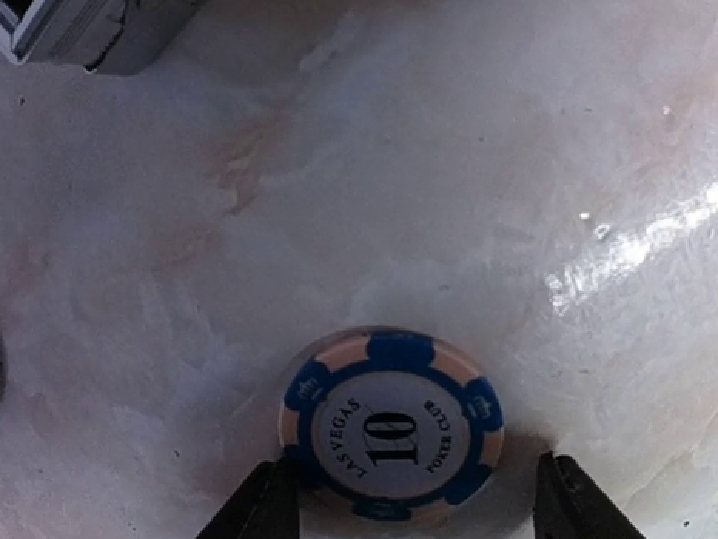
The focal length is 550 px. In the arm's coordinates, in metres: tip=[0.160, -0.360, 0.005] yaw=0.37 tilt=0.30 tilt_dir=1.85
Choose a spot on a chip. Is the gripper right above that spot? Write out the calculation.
Chip: pixel (392, 418)
Spot straight below the gripper: (415, 484)
Gap right in the picture ≈ -0.004 m
Gap up in the picture ≈ 0.015 m
Picture right, in the arm's axes = (cos(yaw), sin(yaw)) = (cos(0.37), sin(0.37)) = (0.932, 0.362)
Picture up, in the arm's axes = (-sin(yaw), cos(yaw)) = (-0.362, 0.932)
Move = gap right × picture right + gap up × picture up = -0.004 × (0.932, 0.362) + 0.015 × (-0.362, 0.932) = (-0.009, 0.013) m
New position = tip + move = (0.160, -0.360) + (-0.009, 0.013) = (0.151, -0.347) m
Distance to move = √((-0.009)² + 0.013²) = 0.016 m
Lined up (within 0.02 m)? 0.016 < 0.02, so yes
